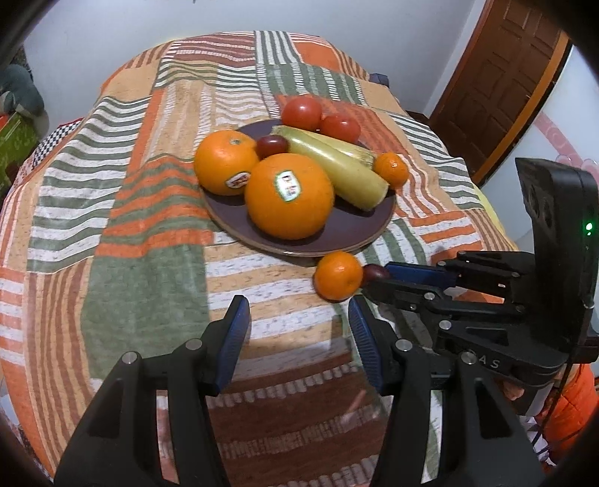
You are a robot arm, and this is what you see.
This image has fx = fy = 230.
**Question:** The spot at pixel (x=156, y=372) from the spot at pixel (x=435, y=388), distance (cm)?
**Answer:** 10.2 cm

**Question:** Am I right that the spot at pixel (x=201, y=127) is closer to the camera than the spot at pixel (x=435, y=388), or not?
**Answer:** No

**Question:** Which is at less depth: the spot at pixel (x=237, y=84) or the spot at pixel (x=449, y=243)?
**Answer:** The spot at pixel (x=449, y=243)

